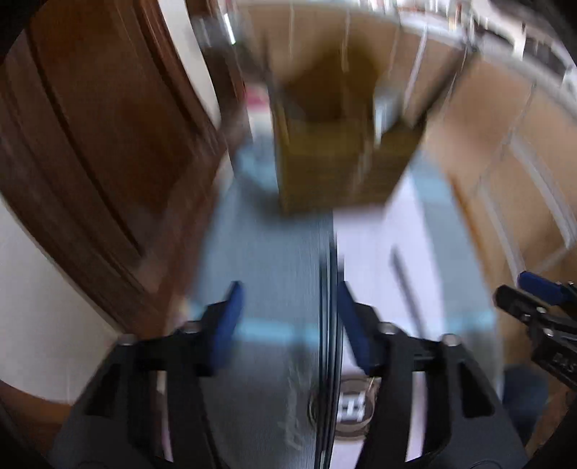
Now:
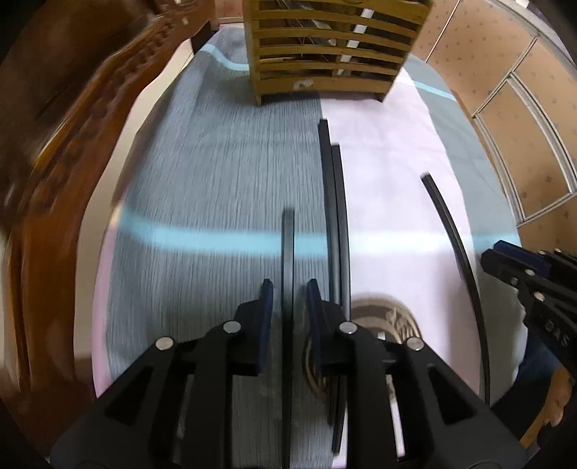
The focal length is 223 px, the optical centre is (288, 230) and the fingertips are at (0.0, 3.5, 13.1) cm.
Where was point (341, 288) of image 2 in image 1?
[335, 366]
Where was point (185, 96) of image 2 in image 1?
[228, 211]
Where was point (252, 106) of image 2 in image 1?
[280, 219]
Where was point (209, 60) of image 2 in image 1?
[247, 183]
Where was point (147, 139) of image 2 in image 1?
[199, 245]
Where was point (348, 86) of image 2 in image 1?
[356, 199]
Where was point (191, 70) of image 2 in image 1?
[233, 191]
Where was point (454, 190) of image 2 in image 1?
[431, 282]
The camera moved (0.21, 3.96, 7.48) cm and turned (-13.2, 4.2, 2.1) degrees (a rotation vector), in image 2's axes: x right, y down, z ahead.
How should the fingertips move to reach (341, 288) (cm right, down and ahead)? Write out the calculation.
Match in image 1: (335, 366)
Lens distortion: too large to triangulate
Depth ≈ 13.0 cm
Right of the camera ≈ 3.2 cm
Down from the camera ≈ 3.5 cm
From the fingertips = (right, down, depth) − fingertips = (3.2, 3.5, 13.0) − (0.0, 3.5, 13.1) = (3.2, 0.0, -0.1) cm
Would closing now pinch that exact spot? maybe
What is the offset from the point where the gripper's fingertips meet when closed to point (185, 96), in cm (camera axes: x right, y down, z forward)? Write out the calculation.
Match in image 1: (228, 211)
Lens distortion: too large to triangulate
Depth ≈ 16.7 cm
Right of the camera ≈ -9.9 cm
Down from the camera ≈ -12.8 cm
From the fingertips = (right, down, depth) − fingertips = (-9.9, -12.8, 16.7) − (0.0, 3.5, 13.1) = (-9.9, -16.3, 3.6) cm
Would closing now pinch that exact spot? no
